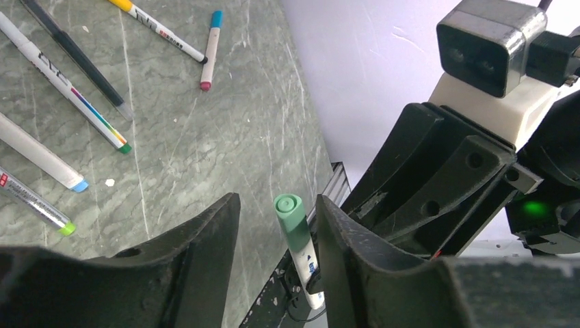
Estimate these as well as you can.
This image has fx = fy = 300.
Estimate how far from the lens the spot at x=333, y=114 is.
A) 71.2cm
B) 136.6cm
A
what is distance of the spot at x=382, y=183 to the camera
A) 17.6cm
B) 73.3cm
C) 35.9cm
A
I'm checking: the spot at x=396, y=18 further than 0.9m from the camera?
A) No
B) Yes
A
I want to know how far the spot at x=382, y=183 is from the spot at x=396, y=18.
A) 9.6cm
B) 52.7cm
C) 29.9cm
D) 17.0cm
B
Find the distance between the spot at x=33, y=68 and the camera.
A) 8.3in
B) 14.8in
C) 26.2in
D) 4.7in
A
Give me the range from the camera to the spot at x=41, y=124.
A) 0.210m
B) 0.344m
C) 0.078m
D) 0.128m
A
